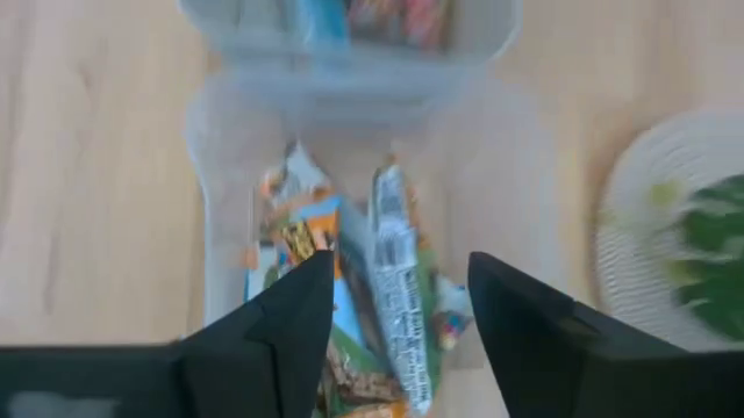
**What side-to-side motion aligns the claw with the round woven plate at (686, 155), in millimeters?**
185 millimeters to the right

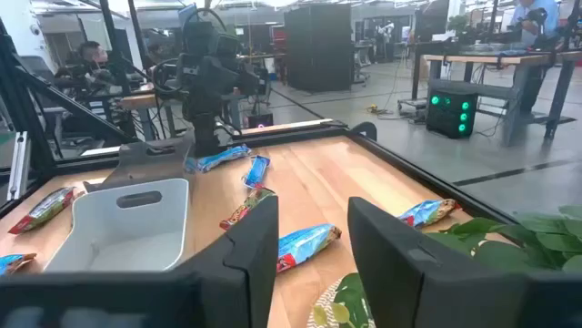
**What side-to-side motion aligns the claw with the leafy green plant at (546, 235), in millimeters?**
134 millimeters to the right

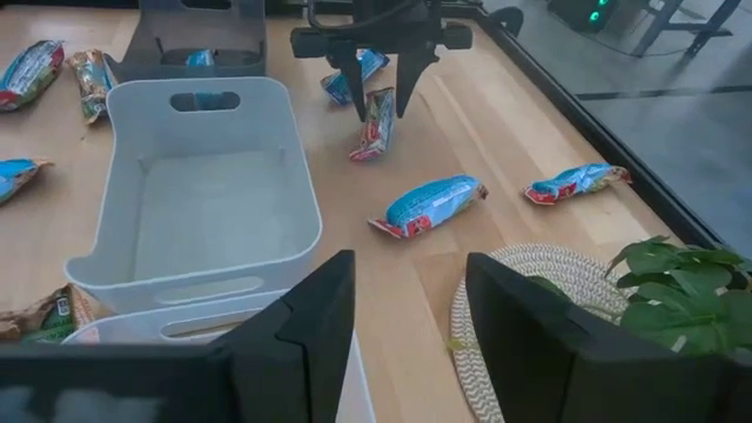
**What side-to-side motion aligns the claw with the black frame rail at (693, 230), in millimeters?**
313 millimeters to the right

